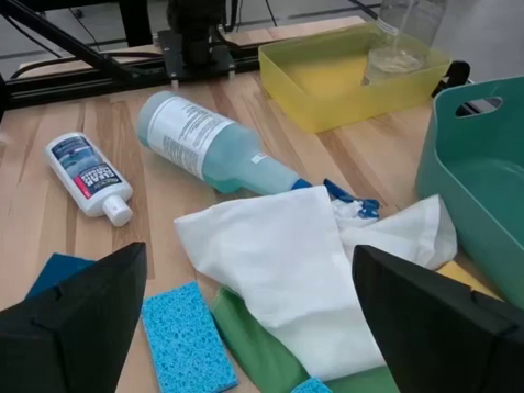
(1) Treating the image as a 2D array with row 0 at the bottom, is the light-blue sponge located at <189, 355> in a higher-numbered row than the bottle located at <97, 184>?
Options: no | yes
Solution: no
(2) To push the bottle located at <97, 184> toward the light-blue sponge, which side of the bottle located at <97, 184> does my hand go on, right or left, from the camera's view?
Options: left | right
Solution: left
(3) To crop the light-blue sponge out of this picture while leaving the bottle located at <97, 184> in, which edge, right or left, should the crop come from?
Options: left | right
Solution: right
(4) Treating the picture as a map oriented with north at the top, which is further south: the bottle located at <97, 184> or the light-blue sponge?
Options: the light-blue sponge | the bottle
Solution: the light-blue sponge
